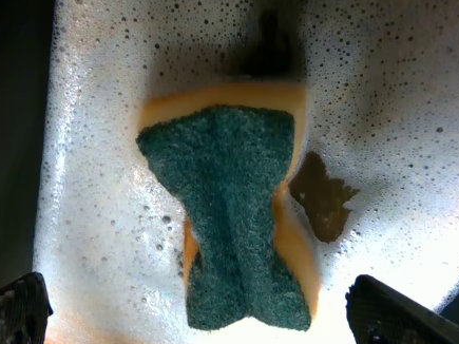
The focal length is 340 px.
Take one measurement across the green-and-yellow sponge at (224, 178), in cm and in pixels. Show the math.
Physical size ≈ 8.0 cm
Endpoints: (219, 85), (234, 322)
Size in the image = √((234 - 219)² + (322 - 85)²) = 237 px
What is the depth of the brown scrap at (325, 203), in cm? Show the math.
Physical size ≈ 2.7 cm
Endpoints: (295, 176), (346, 221)
Size in the image = √((346 - 295)² + (221 - 176)²) = 68 px
Depth = focal length · physical size / size in the image = 340 · 2.7 / 68 = 13.5 cm
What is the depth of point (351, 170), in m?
0.124
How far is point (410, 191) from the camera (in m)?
0.123
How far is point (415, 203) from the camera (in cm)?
12.4
